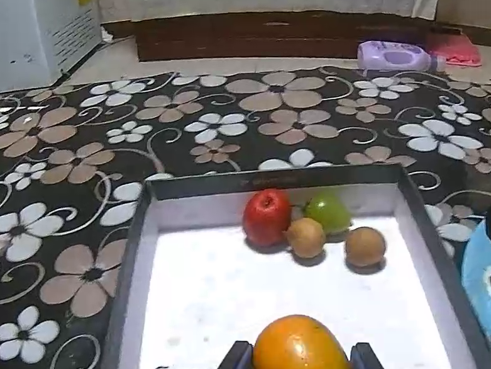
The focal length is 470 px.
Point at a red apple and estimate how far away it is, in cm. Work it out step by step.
Location: (266, 217)
Opposite edges: (258, 249), (274, 188)
Apparent size = sqrt((274 - 258)**2 + (249 - 188)**2) = 63 px
Actual size ~ 4.0 cm
Depth = focal length * actual size / apparent size = 470 * 4.0 / 63 = 29.8 cm
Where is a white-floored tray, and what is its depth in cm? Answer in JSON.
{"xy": [204, 289], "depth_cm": 28.4}
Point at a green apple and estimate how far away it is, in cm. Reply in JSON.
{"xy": [327, 213], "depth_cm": 30.5}
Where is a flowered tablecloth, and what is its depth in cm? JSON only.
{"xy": [53, 151], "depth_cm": 41.1}
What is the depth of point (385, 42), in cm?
167.8
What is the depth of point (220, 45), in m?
1.722
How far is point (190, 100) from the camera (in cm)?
47.9
